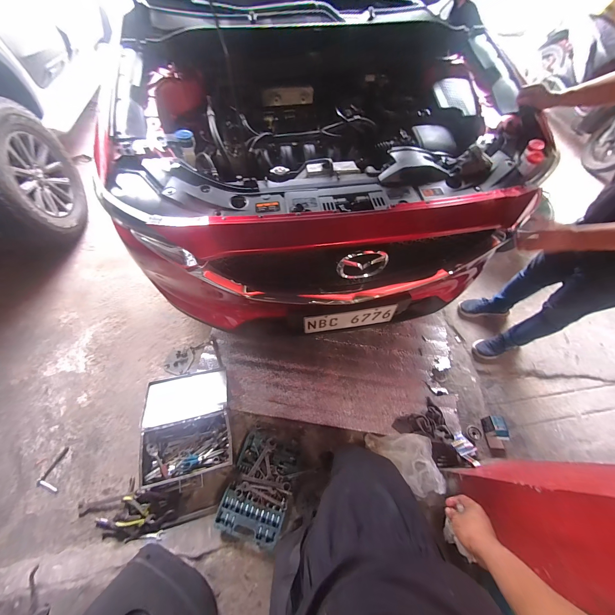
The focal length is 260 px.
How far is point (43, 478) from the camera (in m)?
1.220
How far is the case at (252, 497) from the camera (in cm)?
120.0
